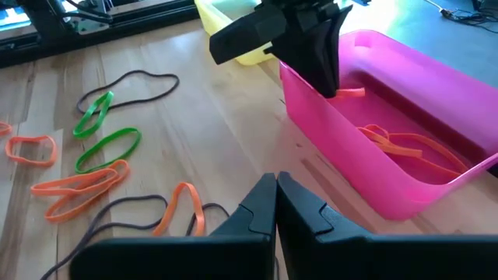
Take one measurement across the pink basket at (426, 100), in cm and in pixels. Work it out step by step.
Physical size ≈ 13.6 cm
Opposite edges: (333, 163), (442, 64)
Size in pixels = √((442 - 333)² + (163 - 64)²) = 147 px
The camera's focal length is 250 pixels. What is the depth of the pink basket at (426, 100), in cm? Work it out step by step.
Distance = focal length × physical size / size in pixels = 250 × 13.6 / 147 = 23.1 cm
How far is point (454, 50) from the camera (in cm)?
190.8
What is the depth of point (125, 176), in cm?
24.9
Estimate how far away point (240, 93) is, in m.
0.328
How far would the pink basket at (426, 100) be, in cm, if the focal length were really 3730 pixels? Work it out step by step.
Distance = focal length × physical size / size in pixels = 3730 × 13.6 / 147 = 345.1 cm
